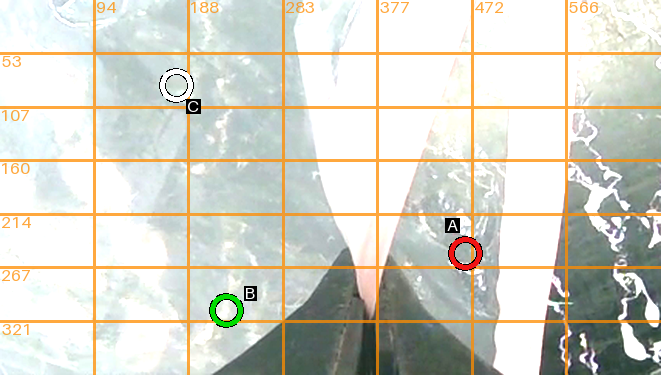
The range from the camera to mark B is 0.327 m.
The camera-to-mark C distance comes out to 0.290 m.
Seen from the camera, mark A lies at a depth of 0.315 m.
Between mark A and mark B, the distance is 0.118 m.
